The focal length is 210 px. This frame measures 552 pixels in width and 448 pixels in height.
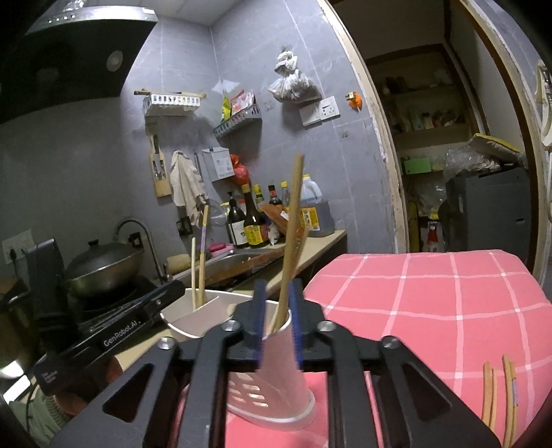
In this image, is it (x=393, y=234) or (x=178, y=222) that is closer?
(x=393, y=234)

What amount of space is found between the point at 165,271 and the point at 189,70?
1.084 meters

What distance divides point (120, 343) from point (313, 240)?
0.747 metres

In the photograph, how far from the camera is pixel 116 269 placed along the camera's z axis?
16.21 inches

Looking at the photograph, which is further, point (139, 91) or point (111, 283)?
point (139, 91)

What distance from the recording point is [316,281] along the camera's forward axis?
1.422ft

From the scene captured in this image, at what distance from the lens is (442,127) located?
1.283 meters

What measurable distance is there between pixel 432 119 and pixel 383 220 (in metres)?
1.513

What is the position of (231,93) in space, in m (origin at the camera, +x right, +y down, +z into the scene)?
(-0.240, -0.777, 1.012)

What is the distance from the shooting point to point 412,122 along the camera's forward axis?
145.3 centimetres

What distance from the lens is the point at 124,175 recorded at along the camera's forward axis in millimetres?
672

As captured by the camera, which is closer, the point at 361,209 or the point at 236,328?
the point at 236,328

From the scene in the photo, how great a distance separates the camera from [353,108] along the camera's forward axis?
677 millimetres

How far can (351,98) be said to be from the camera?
25.36 inches

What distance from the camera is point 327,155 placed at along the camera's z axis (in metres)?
0.803

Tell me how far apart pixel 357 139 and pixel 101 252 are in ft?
3.021

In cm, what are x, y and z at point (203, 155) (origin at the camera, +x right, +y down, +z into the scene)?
(-34.8, -36.8, 96.0)

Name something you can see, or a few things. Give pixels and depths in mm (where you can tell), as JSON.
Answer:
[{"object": "wok", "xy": [100, 269], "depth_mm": 368}, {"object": "wooden chopstick", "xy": [293, 214]}]
